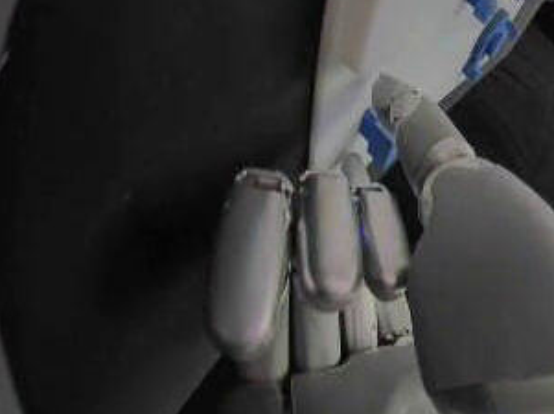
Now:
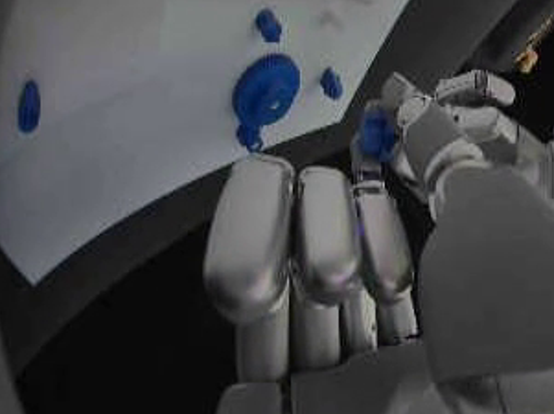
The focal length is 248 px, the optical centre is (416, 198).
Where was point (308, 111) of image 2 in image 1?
hidden
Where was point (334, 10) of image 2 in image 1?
out of view
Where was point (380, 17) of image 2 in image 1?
out of view
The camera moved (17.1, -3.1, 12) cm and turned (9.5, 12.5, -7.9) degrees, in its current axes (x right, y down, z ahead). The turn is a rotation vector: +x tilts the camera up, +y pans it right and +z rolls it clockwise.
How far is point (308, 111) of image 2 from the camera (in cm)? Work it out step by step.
Match in image 1: hidden, so can't triangulate
Depth by eye ≈ 26.2 cm
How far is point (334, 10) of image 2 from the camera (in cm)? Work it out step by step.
Match in image 1: out of view, so can't triangulate
Depth by eye ≈ 17.6 cm
